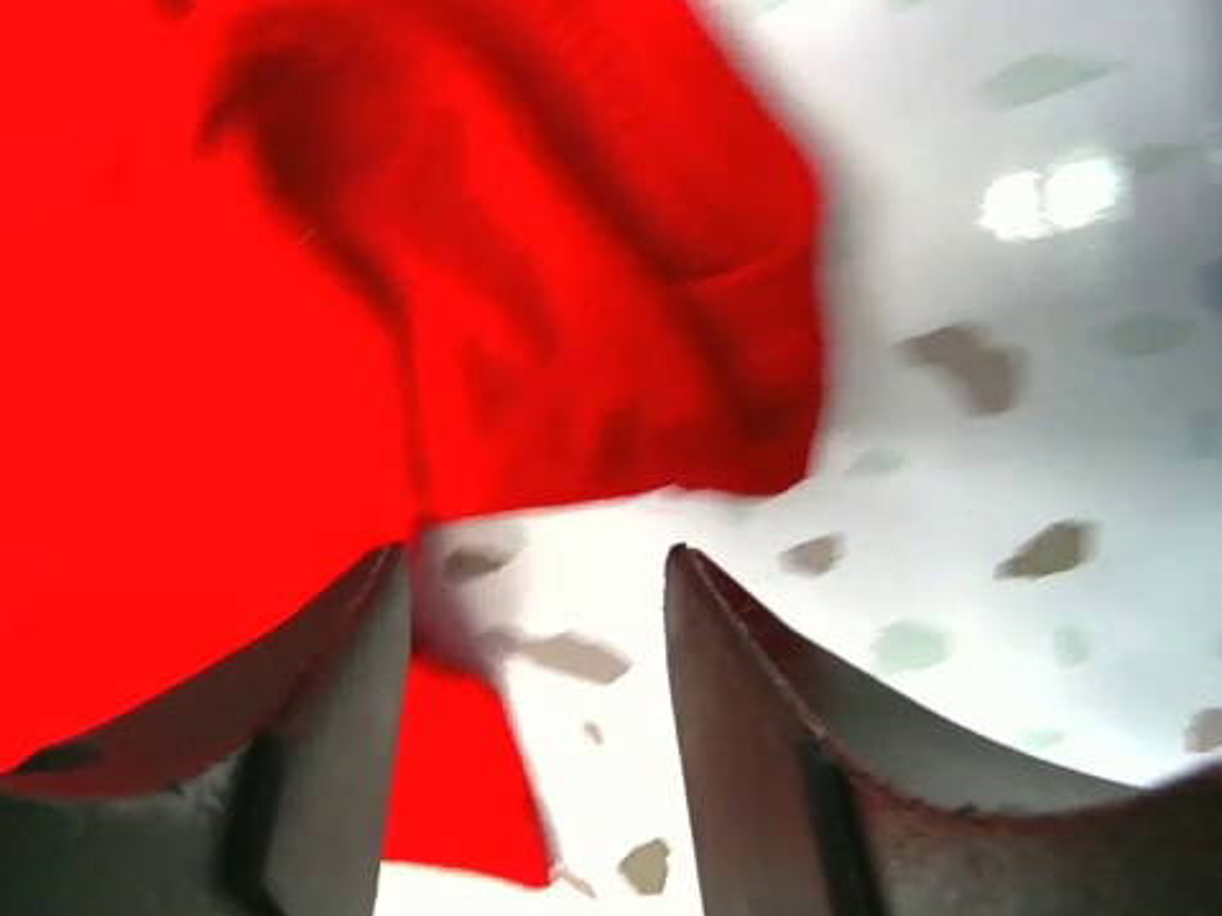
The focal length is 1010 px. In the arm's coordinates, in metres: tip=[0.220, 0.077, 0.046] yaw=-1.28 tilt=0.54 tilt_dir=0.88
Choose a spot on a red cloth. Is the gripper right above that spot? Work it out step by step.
Red cloth: at (202, 223)
Spot straight below the gripper: (598, 467)
Error right in the picture ≈ -0.075 m
Error up in the picture ≈ 0.040 m
Picture right, in the arm's axes = (cos(yaw), sin(yaw)) = (cos(-1.28), sin(-1.28)) = (0.287, -0.958)
Picture up, in the arm's axes = (-sin(yaw), cos(yaw)) = (0.958, 0.287)
Move = error right × picture right + error up × picture up = -0.075 × (0.287, -0.958) + 0.040 × (0.958, 0.287) = (0.017, 0.083) m
New position = tip + move = (0.220, 0.077) + (0.017, 0.083) = (0.237, 0.160) m
Distance to move = √(0.017² + 0.083²) = 0.085 m
Lined up (within 0.02 m)? 0.085 ≥ 0.02, so no
